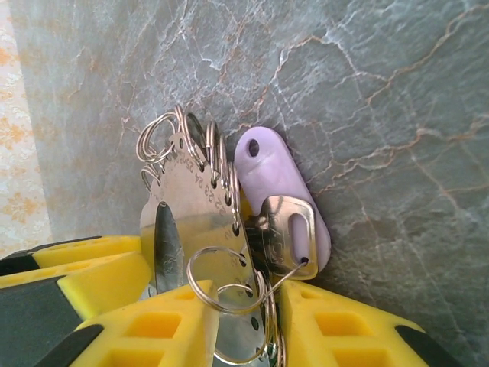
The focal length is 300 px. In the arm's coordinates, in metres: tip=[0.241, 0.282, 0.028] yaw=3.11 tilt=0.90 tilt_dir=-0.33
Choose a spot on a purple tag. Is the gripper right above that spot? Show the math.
Purple tag: pixel (267, 164)
Going straight down, the gripper lands at: (252, 291)
Error right in the picture ≈ -0.002 m
Error up in the picture ≈ 0.040 m
Picture right, in the arm's axes = (cos(yaw), sin(yaw)) = (cos(3.11), sin(3.11)) = (-1.000, 0.032)
Picture up, in the arm's axes = (-sin(yaw), cos(yaw)) = (-0.032, -1.000)
Move = error right · picture right + error up · picture up = -0.002 · (-1.000, 0.032) + 0.040 · (-0.032, -1.000) = (0.001, -0.040) m
Target = tip + move = (0.241, 0.282) + (0.001, -0.040) = (0.242, 0.242) m
Length of the move = √(0.001² + (-0.040)²) = 0.040 m
Lined up (within 0.02 m)? 0.040 ≥ 0.02, so no
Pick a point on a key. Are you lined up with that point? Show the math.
Key: pixel (281, 223)
Going straight down, the gripper lands at: (252, 291)
Error right in the picture ≈ 0.006 m
Error up in the picture ≈ 0.023 m
Picture right, in the arm's axes = (cos(yaw), sin(yaw)) = (cos(3.11), sin(3.11)) = (-1.000, 0.032)
Picture up, in the arm's axes = (-sin(yaw), cos(yaw)) = (-0.032, -1.000)
Move = error right · picture right + error up · picture up = 0.006 · (-1.000, 0.032) + 0.023 · (-0.032, -1.000) = (-0.007, -0.023) m
Target = tip + move = (0.241, 0.282) + (-0.007, -0.023) = (0.234, 0.259) m
Length of the move = √((-0.007)² + (-0.023)²) = 0.024 m
Lined up (within 0.02 m)? 0.024 ≥ 0.02, so no
